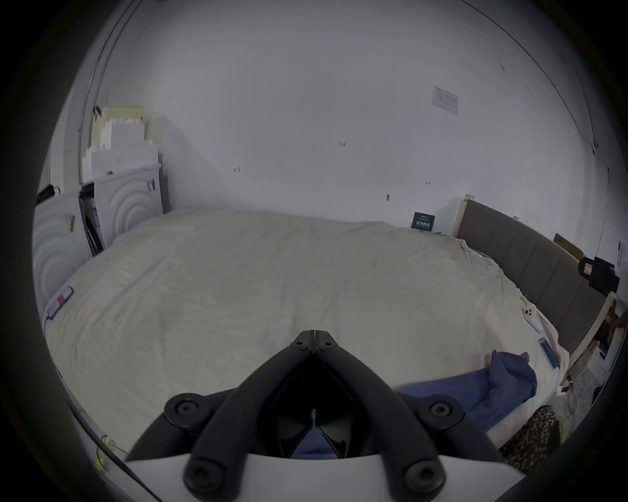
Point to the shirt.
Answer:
(492, 383)

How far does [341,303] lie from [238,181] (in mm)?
1024

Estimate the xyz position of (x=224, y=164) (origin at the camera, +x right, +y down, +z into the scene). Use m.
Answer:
(-0.582, -0.565, 1.030)

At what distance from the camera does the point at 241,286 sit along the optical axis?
0.463m

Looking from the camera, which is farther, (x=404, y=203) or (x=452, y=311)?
(x=404, y=203)

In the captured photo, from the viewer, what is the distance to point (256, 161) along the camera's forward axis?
3.362ft

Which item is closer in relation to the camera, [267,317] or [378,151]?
[267,317]

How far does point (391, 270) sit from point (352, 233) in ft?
1.115

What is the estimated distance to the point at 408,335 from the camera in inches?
14.65

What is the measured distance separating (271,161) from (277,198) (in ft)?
0.776

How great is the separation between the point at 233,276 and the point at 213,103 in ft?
3.848

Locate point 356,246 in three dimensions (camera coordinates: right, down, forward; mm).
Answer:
(173, -20, 764)

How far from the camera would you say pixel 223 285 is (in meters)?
0.453

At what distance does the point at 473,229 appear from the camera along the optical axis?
89.7 centimetres

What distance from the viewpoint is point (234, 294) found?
1.419 ft

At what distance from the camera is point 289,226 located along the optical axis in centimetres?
89.6

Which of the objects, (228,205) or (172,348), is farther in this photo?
(228,205)

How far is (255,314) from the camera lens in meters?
0.388
